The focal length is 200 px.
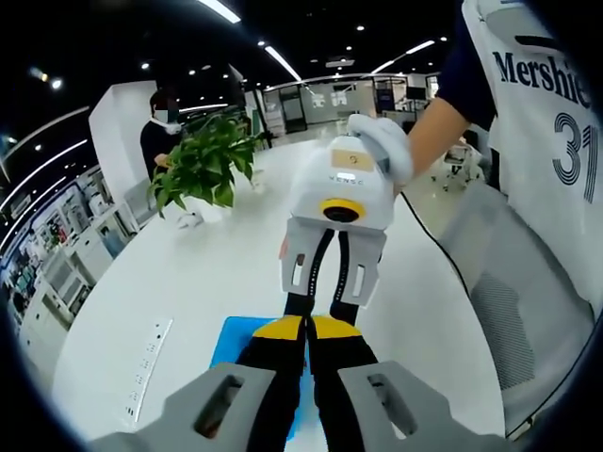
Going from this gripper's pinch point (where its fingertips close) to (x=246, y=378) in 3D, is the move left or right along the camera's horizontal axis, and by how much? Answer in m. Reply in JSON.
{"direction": "left", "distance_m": 0.023}

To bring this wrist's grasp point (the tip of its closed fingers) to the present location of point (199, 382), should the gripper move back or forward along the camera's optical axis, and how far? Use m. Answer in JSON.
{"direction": "back", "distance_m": 0.074}

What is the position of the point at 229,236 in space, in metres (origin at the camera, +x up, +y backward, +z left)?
(-0.025, -0.561, 0.226)

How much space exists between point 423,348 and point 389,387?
0.253 meters

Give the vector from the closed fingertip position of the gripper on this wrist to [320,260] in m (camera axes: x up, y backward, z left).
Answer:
(0.030, -0.057, -0.010)

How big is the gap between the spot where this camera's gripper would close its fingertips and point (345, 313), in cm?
4.6

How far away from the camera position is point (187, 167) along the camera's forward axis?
0.486 m

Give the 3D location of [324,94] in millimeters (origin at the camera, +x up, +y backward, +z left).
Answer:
(4206, -5255, -590)

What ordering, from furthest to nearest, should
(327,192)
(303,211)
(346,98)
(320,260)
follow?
(346,98)
(320,260)
(303,211)
(327,192)

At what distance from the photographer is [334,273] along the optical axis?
1.237 ft

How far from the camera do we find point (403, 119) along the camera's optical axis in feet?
13.724

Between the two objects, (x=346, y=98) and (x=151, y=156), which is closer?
(x=151, y=156)

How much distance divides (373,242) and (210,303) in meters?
0.349

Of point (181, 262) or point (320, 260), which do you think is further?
point (181, 262)

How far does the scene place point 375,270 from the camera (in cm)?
15.8

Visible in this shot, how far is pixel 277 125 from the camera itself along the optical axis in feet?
19.402

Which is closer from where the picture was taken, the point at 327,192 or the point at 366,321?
the point at 327,192

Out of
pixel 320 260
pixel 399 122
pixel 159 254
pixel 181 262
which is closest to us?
pixel 320 260

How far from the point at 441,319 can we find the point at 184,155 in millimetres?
736

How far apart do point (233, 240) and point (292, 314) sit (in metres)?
0.432

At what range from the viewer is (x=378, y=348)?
234 millimetres

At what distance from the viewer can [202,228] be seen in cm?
64.1

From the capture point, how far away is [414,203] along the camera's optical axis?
196.1cm

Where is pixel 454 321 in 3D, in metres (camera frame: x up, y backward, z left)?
(-0.149, -0.226, -0.237)

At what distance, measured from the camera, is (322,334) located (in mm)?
89

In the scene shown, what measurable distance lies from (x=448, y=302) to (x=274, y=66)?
236.28 inches

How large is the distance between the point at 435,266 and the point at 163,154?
4.992 feet
